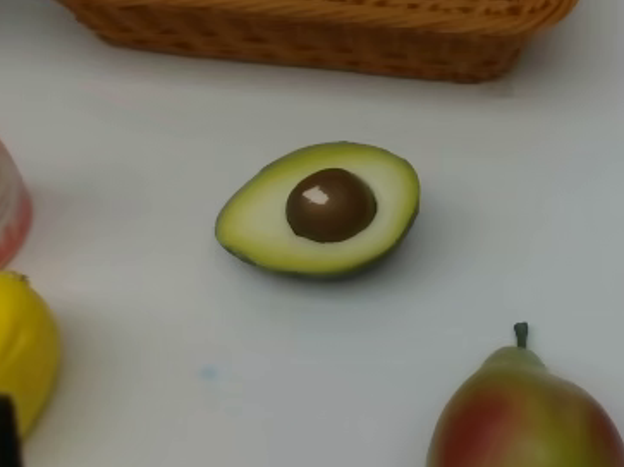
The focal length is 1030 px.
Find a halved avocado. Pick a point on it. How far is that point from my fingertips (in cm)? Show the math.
Where the fingertips would meet: pixel (447, 444), depth ≈ 12.0 cm
Halved avocado: pixel (318, 210), depth ≈ 44.9 cm
Forward = object depth - fingertip depth = 44.9 - 12.0 = 32.9 cm
Right of the fingertips ≈ -4.3 cm
Down from the fingertips ≈ -1.7 cm
Straight-line distance = √(forward² + right² + down²) = √(32.9² + (-4.3)² + (-1.7)²) = 33.2 cm
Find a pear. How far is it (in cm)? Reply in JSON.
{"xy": [526, 464], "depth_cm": 34.7}
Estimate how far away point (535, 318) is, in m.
0.46
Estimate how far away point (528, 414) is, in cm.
35.5
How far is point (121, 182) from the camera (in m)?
0.52
